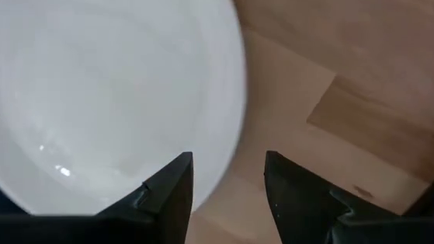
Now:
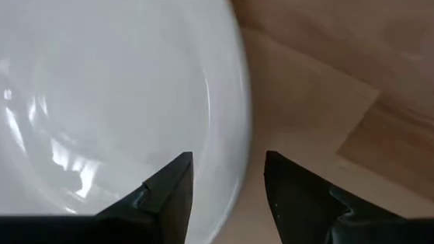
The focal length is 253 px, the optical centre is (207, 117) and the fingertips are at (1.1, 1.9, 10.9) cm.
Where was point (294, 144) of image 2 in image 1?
[273, 114]
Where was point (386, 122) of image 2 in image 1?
[340, 97]
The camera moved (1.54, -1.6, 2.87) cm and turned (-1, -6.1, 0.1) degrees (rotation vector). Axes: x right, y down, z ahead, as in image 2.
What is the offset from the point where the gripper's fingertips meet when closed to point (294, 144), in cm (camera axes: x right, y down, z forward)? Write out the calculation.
Match in image 1: (273, 114)
Lens distortion: small
Without the rotation = (273, 114) rotated by (1, 6.1, -0.1) degrees = (303, 109)
Parallax in y = 109 - 144 = -35 px
Pixels from centre = 109 - 117 = -8 px
Depth = (focal length · move down - pixels from centre · move ahead) / parallax = (253 · (-1.6) - (-8) · 2.87) / (-35) = (-404.8 - (-22.96)) / (-35) = -381.84 / (-35) = 10.9 cm
Right of the camera = (x - centre x) · depth / focal length = (294 - 207) · 10.9 / 253 = 3.7 cm
Down from the camera = (y - centre y) · depth / focal length = (144 - 117) · 10.9 / 253 = 1.2 cm
Offset = (right, down, depth) - fingertips = (3.7, 1.2, 10.9) - (1.1, 1.9, 10.9) = (2.6, -0.7, 0.0) cm
Would closing now pinch that exact spot? maybe
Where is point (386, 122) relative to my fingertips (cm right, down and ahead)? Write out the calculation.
Match in image 1: (340, 97)
Lens distortion: small
Without the rotation = (340, 97) rotated by (1, 6.1, -0.1) degrees = (377, 91)
Parallax in y = 91 - 122 = -31 px
Pixels from centre = 91 - 117 = -26 px
Depth = (focal length · move down - pixels from centre · move ahead) / parallax = (253 · (-1.6) - (-26) · 2.87) / (-31) = (-404.8 - (-74.62)) / (-31) = -330.18 / (-31) = 10.7 cm
Right of the camera = (x - centre x) · depth / focal length = (386 - 207) · 10.7 / 253 = 7.6 cm
Down from the camera = (y - centre y) · depth / focal length = (122 - 117) · 10.7 / 253 = 0.2 cm
Offset = (right, down, depth) - fingertips = (7.6, 0.2, 10.7) - (1.1, 1.9, 10.9) = (6.5, -1.7, -0.2) cm
Would closing now pinch that exact spot? no
